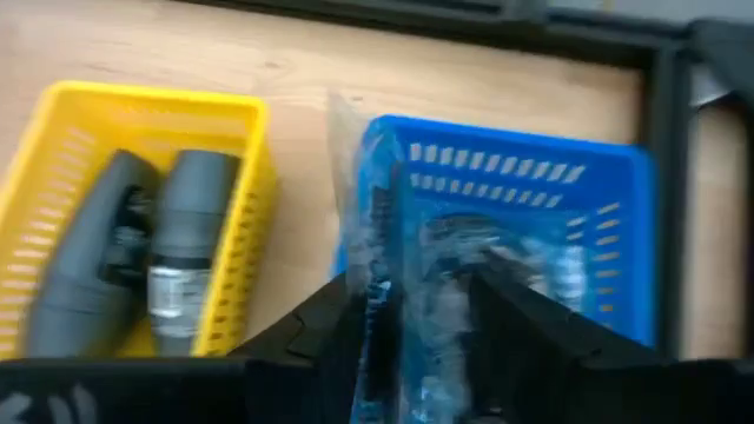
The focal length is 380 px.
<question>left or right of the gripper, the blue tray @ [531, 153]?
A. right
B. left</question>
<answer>A. right</answer>
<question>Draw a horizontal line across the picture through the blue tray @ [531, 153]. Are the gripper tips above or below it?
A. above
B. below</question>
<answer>B. below</answer>
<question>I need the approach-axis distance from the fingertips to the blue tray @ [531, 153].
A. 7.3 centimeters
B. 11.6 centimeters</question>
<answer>A. 7.3 centimeters</answer>
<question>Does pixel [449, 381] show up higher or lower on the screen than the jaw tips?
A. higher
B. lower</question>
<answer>B. lower</answer>
